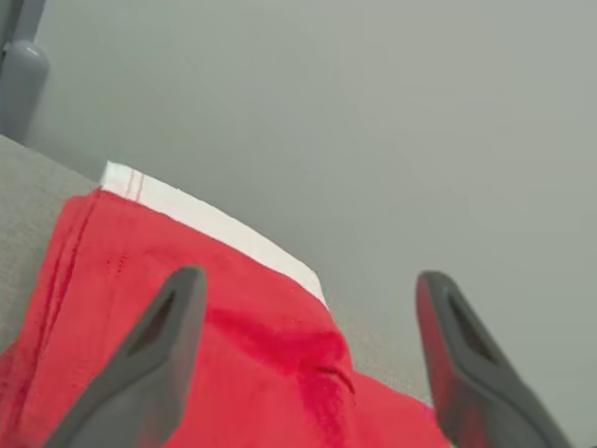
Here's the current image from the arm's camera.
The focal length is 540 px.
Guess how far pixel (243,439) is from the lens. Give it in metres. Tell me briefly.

Pixel (243,439) sits about 0.195 meters away.

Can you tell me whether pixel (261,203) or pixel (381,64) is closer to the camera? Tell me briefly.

It's pixel (381,64).

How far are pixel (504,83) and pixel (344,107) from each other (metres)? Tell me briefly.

approx 0.154 meters

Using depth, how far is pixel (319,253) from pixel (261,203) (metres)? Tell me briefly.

Somewhere around 0.101 meters.

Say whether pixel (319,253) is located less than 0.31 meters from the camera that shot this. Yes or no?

no

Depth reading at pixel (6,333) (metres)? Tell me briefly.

Around 0.229 meters.

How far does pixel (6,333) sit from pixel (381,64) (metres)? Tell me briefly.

Roughly 0.402 meters in a straight line.

